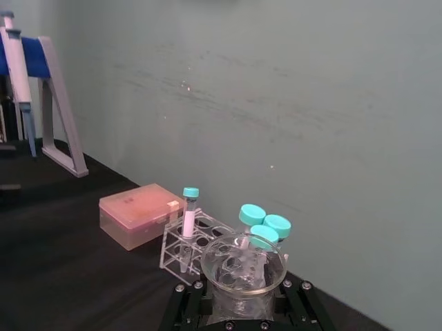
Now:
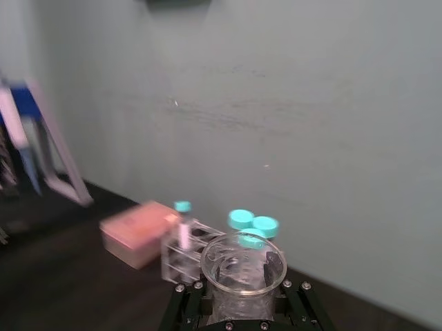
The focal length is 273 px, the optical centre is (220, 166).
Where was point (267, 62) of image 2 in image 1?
[292, 61]
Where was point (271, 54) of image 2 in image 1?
[298, 53]
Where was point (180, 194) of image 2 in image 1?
[177, 183]
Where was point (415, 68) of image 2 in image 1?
out of view
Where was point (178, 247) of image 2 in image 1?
[181, 236]
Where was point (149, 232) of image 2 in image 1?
[149, 214]
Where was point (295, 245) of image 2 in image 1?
[288, 252]
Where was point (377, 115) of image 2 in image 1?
[396, 132]
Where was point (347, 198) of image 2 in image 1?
[350, 211]
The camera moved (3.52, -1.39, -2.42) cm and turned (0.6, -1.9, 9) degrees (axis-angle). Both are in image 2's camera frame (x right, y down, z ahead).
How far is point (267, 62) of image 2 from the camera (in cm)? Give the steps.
Same point in image 1: (292, 61)
Lens distortion: small
With the camera's turn undone = (292, 61) rotated by (-0.6, 1.9, -9) degrees = (284, 53)
Disparity in x = 284 − 267 = 17 px
Pixels from centre = 284 − 220 = 64 px
Depth = (focal length × move right − pixels from centre × move ahead) ÷ disparity = (273 × 3.52 − 64 × (-2.42)) ÷ 17 = (960.96 − (-154.88)) ÷ 17 = 1115.84 ÷ 17 = 65.6 cm
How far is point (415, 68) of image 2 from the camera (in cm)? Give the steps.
Same point in image 1: out of view, so can't triangulate
Estimated depth ≈ 51.4 cm
